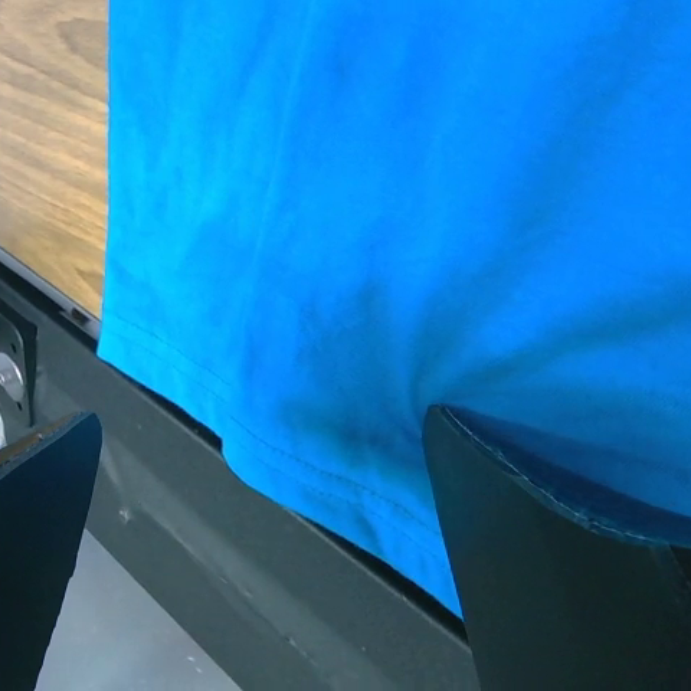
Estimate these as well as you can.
required lateral move for the blue cloth at (x=387, y=209): Right
forward reach from the gripper tips to the blue cloth at (x=387, y=209): 0.028 metres
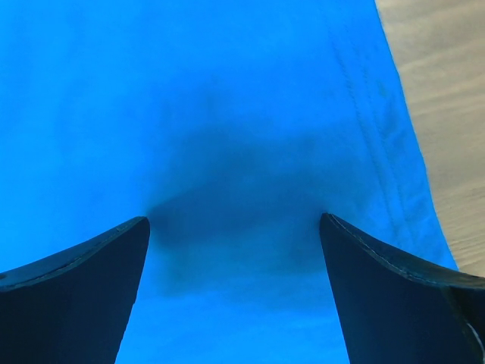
forward reach from the gripper tips to the blue cloth at (x=246, y=117): 0.032 metres
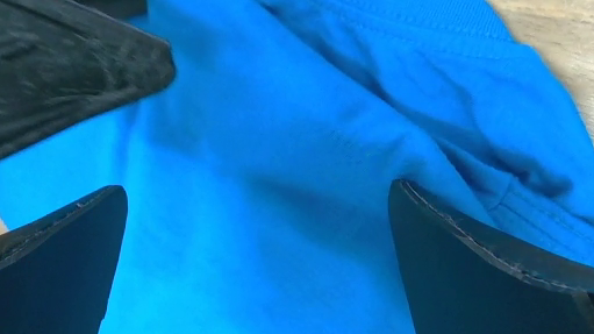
forward reach from the gripper tips to the blue cloth at (x=341, y=75): 0.037 metres
